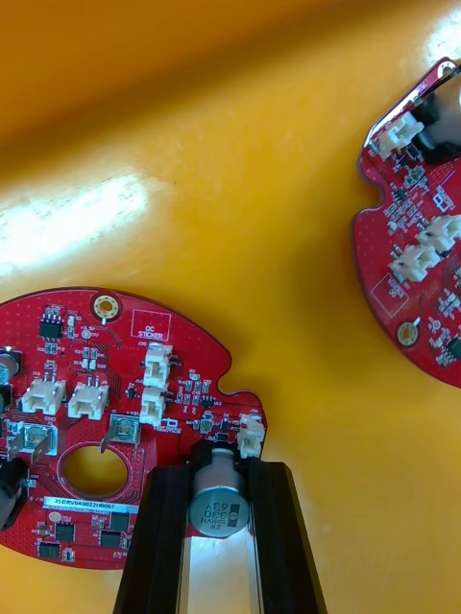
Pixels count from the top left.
From the viewpoint of this photo, point column 234, row 342 is 11.2 centimetres away.
Of point column 161, row 503 and point column 290, row 354, the one sitting further away is point column 290, row 354.
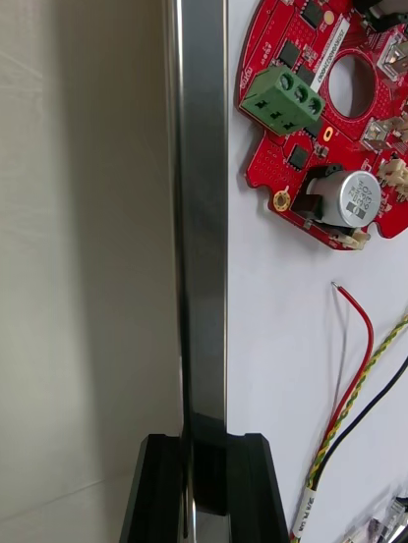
From the viewpoint of this photo, the white tag @ column 307, row 505 is 21.3 centimetres away.
Of point column 391, row 83 and point column 354, row 487, the one sitting further away is point column 354, row 487.
